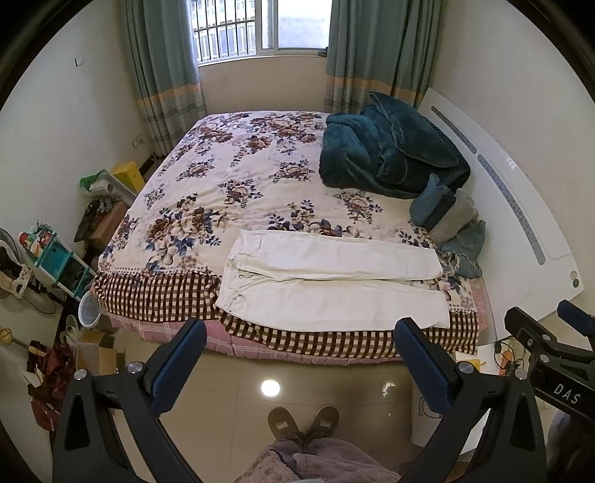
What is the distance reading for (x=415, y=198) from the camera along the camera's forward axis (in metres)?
1.091

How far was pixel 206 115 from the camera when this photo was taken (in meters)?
1.909

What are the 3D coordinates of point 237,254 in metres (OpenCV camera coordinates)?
(-0.244, 0.012, 0.861)

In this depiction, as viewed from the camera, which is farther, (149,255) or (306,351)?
(149,255)

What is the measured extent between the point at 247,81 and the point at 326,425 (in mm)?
2611

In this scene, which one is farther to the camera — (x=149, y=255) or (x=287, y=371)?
(x=287, y=371)

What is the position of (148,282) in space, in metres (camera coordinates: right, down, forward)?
(-0.622, 0.127, 0.783)

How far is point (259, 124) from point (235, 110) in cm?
69.2

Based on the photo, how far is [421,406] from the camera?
32.80 inches

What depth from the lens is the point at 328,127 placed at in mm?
1267

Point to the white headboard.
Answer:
[521, 208]

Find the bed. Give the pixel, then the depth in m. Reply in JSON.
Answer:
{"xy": [238, 178], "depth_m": 1.137}

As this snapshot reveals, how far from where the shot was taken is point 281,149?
1299 millimetres

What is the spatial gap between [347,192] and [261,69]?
1.526 metres

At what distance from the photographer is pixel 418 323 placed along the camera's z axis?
718 mm

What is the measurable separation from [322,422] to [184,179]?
1485 mm

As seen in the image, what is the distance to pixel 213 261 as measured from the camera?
0.845 m

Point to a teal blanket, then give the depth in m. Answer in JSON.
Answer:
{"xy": [391, 149], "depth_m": 0.991}

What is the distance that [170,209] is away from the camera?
1013 millimetres
